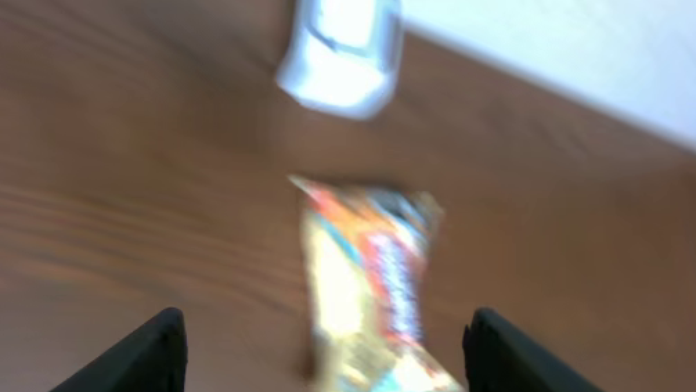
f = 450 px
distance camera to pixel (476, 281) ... 50.4cm
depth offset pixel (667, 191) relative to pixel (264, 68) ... 31.3cm
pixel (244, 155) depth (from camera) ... 41.0cm
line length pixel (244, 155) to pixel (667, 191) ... 71.1cm
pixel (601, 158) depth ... 69.2cm
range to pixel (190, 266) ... 36.1cm
